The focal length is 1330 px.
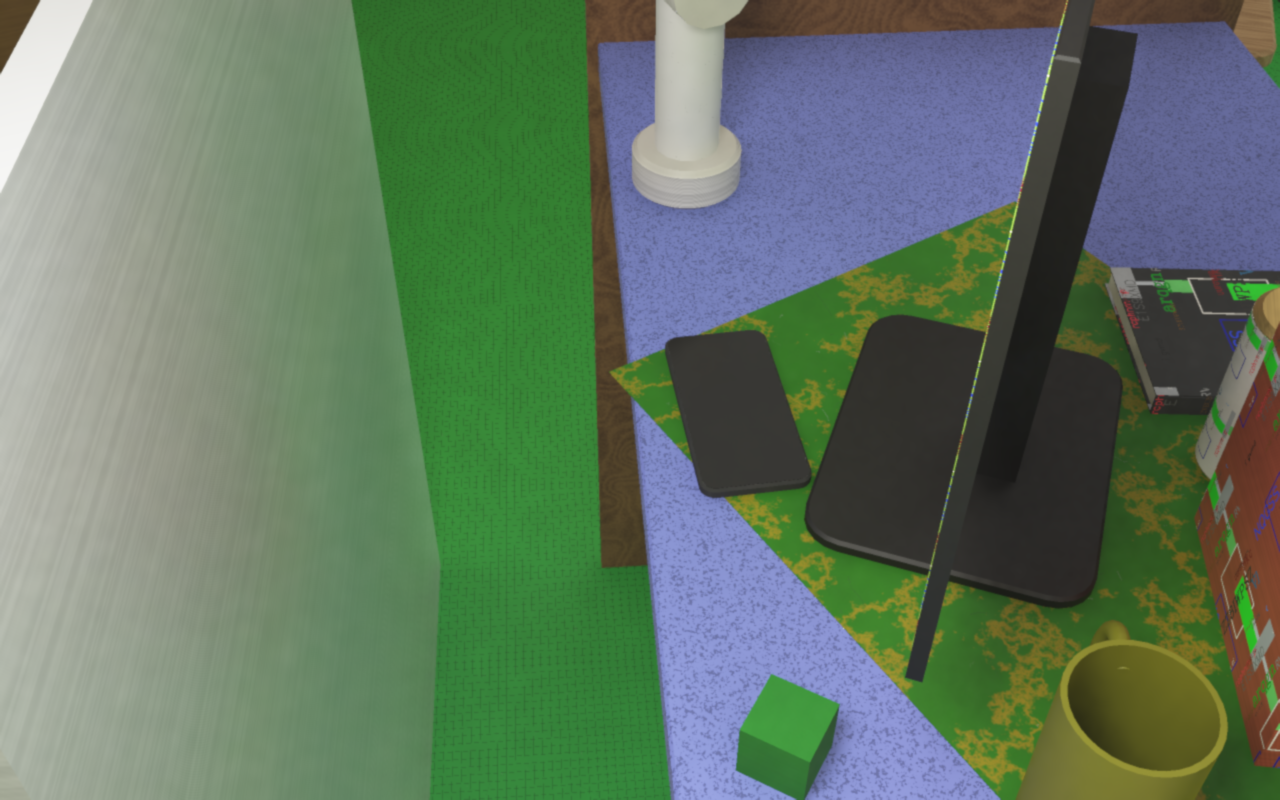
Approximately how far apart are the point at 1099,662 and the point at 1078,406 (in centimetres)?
28.2

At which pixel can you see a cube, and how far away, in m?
(786, 737), 0.646 m

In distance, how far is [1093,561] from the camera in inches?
29.97

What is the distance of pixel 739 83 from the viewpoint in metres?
1.166

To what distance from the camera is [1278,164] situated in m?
1.076

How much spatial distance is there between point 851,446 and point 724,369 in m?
0.105

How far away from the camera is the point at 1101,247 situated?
995 millimetres

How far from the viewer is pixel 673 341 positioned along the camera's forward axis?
2.961 ft

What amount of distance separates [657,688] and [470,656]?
234mm

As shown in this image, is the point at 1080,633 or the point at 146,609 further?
the point at 1080,633

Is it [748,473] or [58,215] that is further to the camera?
[748,473]

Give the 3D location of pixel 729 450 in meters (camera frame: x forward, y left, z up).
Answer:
(0.828, -0.056, -0.031)

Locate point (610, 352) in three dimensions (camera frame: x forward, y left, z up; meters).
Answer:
(1.479, 0.033, 0.053)

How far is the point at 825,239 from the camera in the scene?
1.001 m

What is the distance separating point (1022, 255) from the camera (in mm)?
435

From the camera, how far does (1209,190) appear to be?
41.29 inches

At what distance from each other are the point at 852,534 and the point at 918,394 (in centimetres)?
13.2

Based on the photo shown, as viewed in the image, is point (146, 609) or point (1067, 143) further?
point (1067, 143)

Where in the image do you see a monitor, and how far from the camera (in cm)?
(931, 379), 87.3 cm
